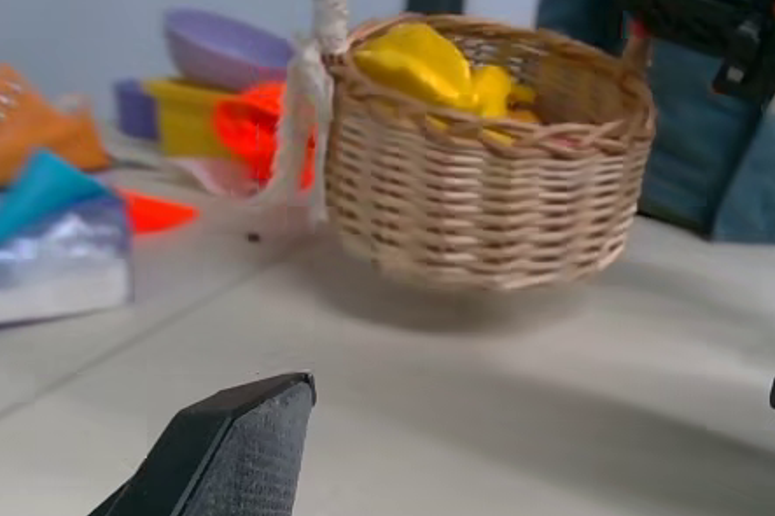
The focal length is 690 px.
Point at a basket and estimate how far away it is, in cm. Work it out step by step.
Location: (460, 202)
Opposite edges: (326, 79), (630, 226)
Size in the image = sqrt((630 - 326)**2 + (226 - 79)**2) = 338 px
True size ~ 19.4 cm
Distance = focal length * true size / size in the image = 690 * 19.4 / 338 = 39.6 cm
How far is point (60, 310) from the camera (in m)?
0.374
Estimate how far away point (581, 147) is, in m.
0.361
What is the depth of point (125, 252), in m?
0.396
